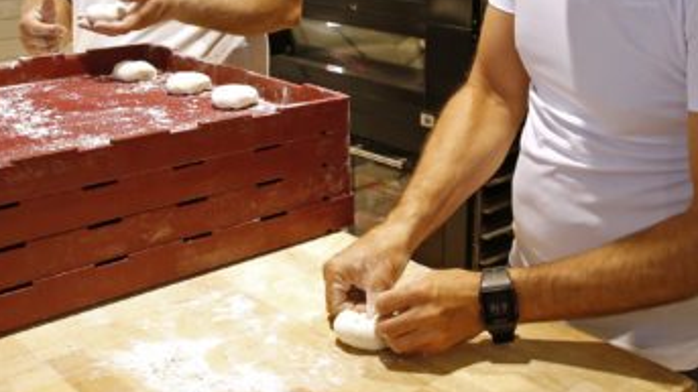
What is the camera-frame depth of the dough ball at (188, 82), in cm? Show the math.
Opposite edges: (164, 83), (212, 83)
True span across the line of sight ≈ 7.9 cm
Span in pixels = 212 − 164 = 48 px
Focal length ≈ 950 px
Depth = focal length × true span / span in pixels = 950 × 7.9 / 48 = 156.4 cm
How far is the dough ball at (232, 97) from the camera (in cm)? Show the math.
Opposite edges: (210, 97), (260, 97)
True span across the line of sight ≈ 7.6 cm
Span in pixels = 260 − 210 = 50 px
Depth = focal length × true span / span in pixels = 950 × 7.6 / 50 = 144.4 cm
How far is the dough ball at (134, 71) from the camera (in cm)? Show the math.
Opposite edges: (111, 71), (158, 70)
True span across the line of sight ≈ 8.3 cm
Span in pixels = √((158 − 111)² + (71 − 70)²) = 47 px
Depth = focal length × true span / span in pixels = 950 × 8.3 / 47 = 167.8 cm
